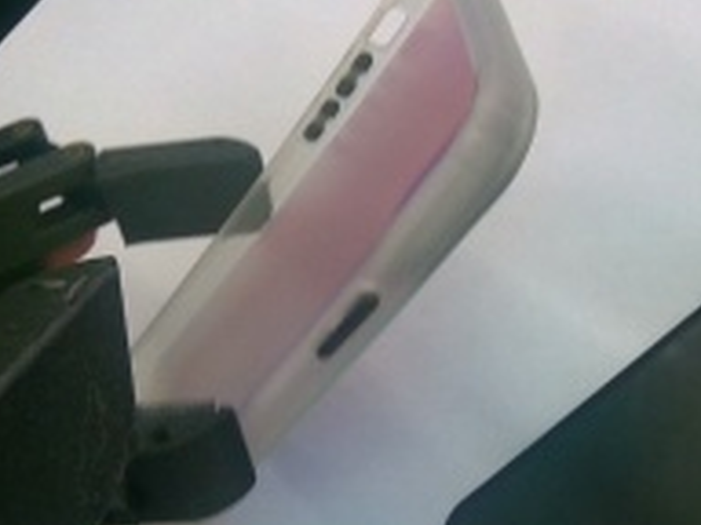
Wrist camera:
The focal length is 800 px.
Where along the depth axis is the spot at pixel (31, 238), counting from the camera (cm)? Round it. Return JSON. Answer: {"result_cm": 19}
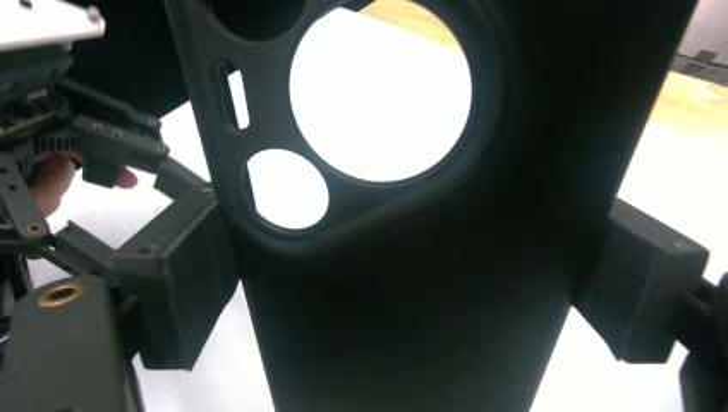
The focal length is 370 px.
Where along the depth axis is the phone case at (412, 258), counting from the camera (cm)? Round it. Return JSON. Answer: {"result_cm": 8}
